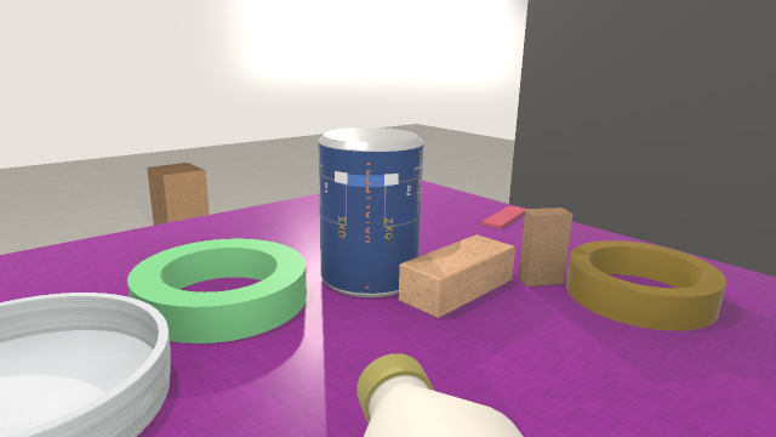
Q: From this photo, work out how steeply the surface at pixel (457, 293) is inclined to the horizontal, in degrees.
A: 90
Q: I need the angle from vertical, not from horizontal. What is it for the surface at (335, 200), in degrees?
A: 0
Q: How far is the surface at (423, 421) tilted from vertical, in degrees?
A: 75
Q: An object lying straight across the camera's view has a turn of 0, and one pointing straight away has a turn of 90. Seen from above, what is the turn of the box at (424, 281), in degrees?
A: 46
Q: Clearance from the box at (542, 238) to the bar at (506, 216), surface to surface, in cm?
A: 11.5
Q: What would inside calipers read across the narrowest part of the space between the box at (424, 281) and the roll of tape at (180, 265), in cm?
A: 6.4
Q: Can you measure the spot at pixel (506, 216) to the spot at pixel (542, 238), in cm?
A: 16.6
